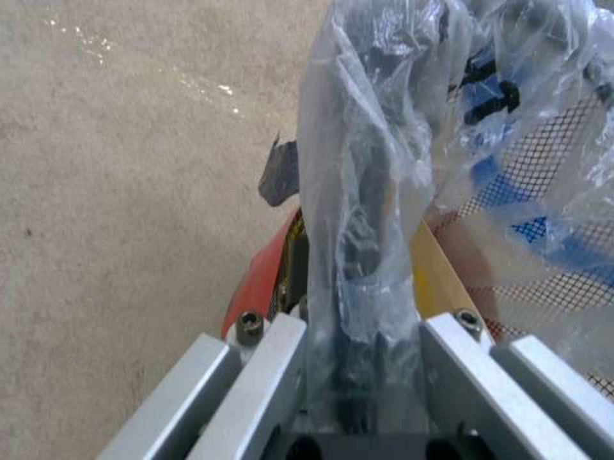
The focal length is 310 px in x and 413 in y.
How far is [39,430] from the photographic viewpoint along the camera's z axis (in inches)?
12.23

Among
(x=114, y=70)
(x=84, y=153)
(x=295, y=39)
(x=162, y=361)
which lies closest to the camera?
(x=162, y=361)

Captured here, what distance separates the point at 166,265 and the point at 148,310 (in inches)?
1.88

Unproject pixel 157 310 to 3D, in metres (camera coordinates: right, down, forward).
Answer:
(-0.183, 0.076, 0.382)

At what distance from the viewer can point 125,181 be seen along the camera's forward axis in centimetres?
42.5

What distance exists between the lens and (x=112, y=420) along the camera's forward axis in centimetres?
33.2

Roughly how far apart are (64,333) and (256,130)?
0.335 metres

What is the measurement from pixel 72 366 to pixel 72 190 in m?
0.168

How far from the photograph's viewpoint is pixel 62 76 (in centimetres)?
44.7

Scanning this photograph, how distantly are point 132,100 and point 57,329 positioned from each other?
263mm

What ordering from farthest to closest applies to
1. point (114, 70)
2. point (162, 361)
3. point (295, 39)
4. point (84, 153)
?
point (295, 39)
point (114, 70)
point (84, 153)
point (162, 361)

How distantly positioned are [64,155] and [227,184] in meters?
0.211

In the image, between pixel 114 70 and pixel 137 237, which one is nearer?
pixel 137 237

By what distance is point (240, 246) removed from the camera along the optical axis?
445 mm

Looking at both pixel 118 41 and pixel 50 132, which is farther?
pixel 118 41

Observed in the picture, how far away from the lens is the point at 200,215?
1.454 feet

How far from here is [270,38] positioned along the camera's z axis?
0.629 m

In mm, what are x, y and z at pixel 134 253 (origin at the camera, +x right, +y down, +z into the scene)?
(-219, 25, 397)

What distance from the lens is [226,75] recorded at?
1.811ft

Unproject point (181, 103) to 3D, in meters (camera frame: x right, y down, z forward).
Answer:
(-0.200, -0.150, 0.499)

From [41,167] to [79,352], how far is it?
0.190m

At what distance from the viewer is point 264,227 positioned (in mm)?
468

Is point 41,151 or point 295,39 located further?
point 295,39
